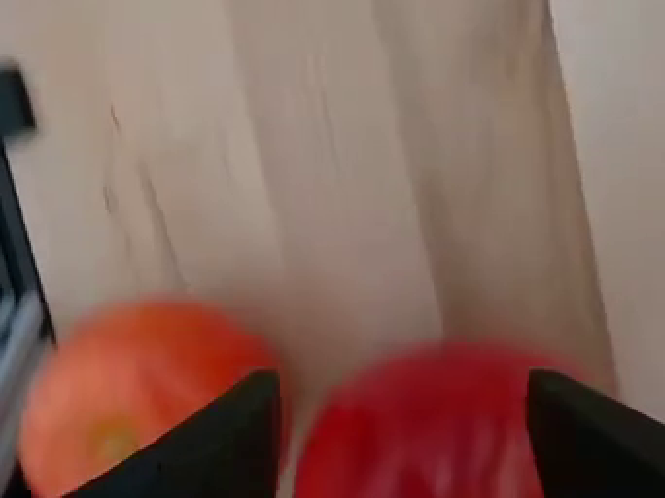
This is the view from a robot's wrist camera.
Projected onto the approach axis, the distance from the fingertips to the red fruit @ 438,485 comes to 0.8 cm.
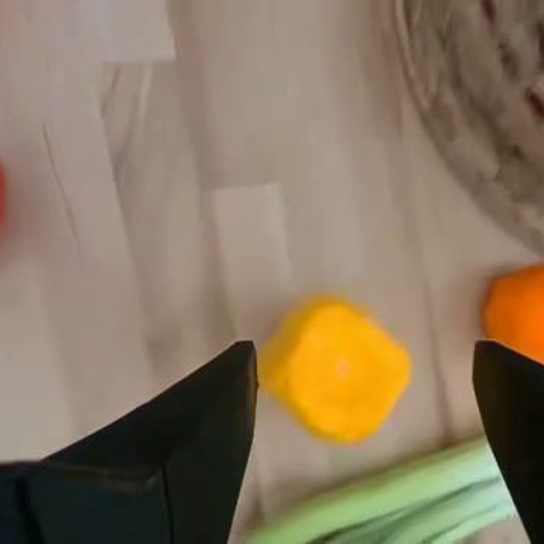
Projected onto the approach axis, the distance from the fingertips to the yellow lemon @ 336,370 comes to 11.3 cm.
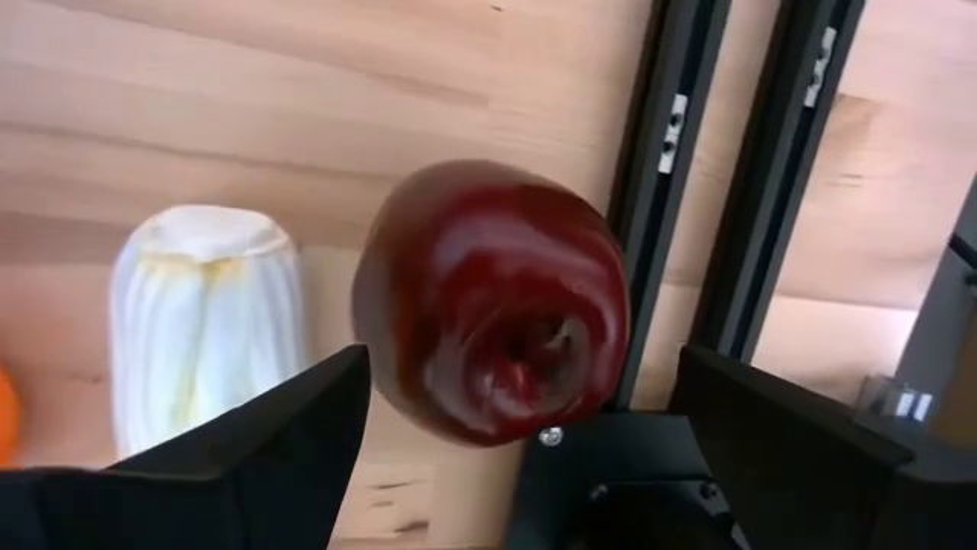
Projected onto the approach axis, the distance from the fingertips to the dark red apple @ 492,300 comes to 0.8 cm.
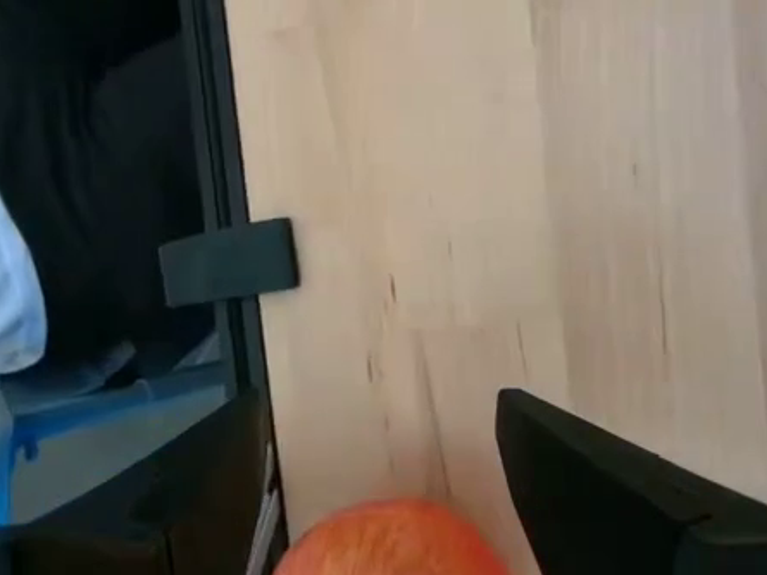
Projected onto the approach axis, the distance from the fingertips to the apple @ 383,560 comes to 1.2 cm.
